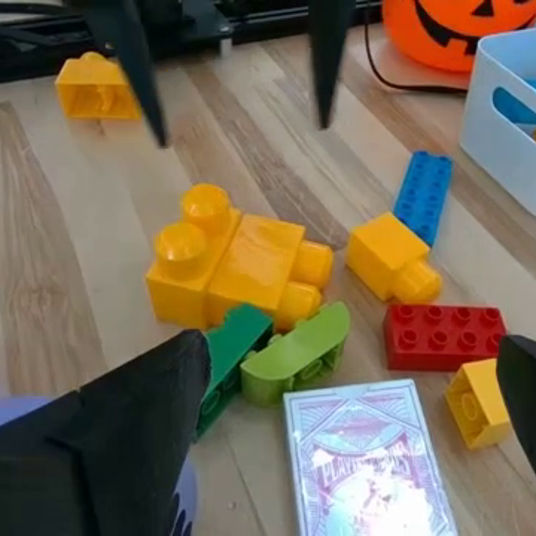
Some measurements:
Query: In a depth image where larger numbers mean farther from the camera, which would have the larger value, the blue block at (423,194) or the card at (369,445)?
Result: The blue block.
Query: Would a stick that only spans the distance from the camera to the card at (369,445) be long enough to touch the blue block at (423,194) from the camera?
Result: No.
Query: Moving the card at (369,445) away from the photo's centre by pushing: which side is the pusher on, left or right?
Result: Left.
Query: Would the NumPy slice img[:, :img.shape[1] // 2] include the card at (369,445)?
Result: No.
